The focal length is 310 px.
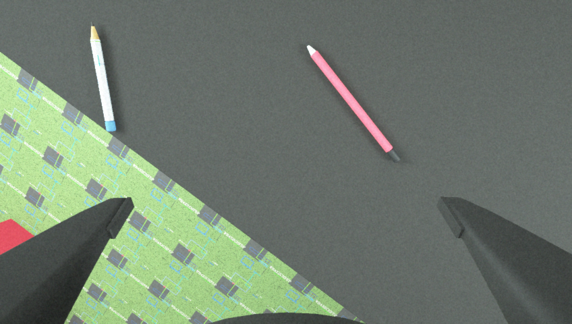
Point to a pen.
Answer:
(353, 104)

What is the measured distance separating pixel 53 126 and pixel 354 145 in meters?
1.239

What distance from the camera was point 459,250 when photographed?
0.971ft

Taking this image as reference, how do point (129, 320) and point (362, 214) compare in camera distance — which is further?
point (129, 320)

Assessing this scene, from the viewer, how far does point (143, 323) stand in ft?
4.140

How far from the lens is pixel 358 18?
26.6cm

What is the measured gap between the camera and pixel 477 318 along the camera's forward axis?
308 millimetres

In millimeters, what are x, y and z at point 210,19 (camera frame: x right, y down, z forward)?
(-71, -133, 289)

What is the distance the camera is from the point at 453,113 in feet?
0.886

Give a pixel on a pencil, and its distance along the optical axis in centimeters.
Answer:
(102, 80), 31.3 centimeters

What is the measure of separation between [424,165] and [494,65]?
9.9cm

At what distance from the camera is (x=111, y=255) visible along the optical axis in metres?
1.212

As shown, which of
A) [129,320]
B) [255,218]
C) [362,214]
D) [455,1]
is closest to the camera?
[455,1]

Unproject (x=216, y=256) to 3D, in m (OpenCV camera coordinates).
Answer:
(-0.251, 0.342, 1.128)

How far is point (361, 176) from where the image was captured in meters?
0.297

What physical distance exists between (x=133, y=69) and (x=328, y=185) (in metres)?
0.228

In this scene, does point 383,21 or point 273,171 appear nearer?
point 383,21

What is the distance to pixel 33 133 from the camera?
1149mm

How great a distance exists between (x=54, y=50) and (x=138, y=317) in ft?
4.097
